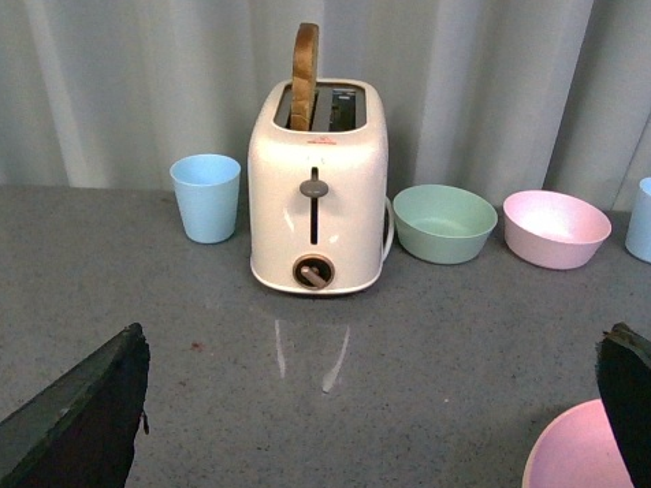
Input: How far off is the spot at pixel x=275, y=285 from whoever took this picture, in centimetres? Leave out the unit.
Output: 54.0
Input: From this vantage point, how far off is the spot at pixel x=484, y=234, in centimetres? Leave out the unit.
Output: 59.1
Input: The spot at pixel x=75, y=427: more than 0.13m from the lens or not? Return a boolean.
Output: false
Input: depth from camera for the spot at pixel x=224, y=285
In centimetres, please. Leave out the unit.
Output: 57.2
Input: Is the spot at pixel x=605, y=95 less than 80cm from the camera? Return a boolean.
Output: true
